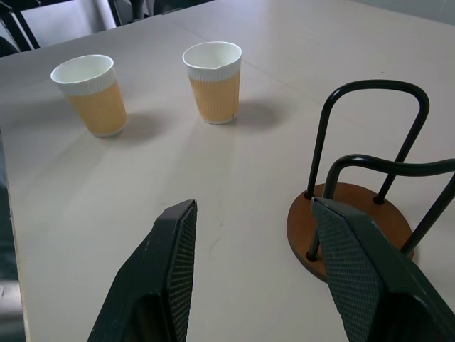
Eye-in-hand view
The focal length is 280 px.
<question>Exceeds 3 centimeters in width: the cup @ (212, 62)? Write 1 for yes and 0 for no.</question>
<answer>1</answer>
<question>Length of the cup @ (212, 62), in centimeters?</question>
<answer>Looks like 10.0 centimeters.</answer>
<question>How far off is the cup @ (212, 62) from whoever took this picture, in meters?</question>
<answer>0.360 meters.</answer>
